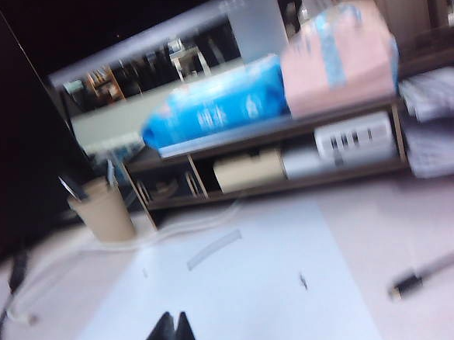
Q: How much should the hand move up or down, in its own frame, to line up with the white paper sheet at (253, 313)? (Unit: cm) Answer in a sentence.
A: For the arm to point straight at the white paper sheet at (253, 313), its up/down shift in the tool frame is 19.9 centimetres down.
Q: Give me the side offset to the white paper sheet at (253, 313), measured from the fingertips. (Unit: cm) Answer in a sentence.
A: The TCP must translate sideways to align with the white paper sheet at (253, 313), by 4.6 centimetres to the right.
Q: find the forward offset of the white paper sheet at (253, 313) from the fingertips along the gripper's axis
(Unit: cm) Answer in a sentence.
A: For the fingertips to be even with the white paper sheet at (253, 313), the arm must advance 15.7 centimetres.
